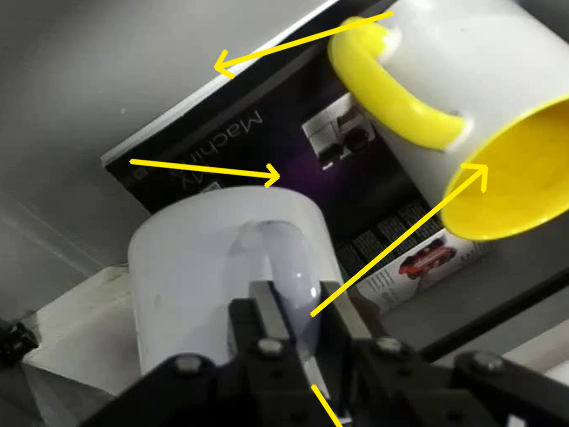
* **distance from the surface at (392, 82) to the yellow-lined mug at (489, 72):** 4cm
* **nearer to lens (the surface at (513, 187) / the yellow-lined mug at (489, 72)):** the yellow-lined mug at (489, 72)
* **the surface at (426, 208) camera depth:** 41cm
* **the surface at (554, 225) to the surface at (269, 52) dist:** 29cm
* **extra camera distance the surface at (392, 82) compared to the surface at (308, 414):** 13cm
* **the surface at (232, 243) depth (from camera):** 18cm
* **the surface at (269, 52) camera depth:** 28cm
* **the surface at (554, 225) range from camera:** 46cm
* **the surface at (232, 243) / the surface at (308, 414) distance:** 9cm
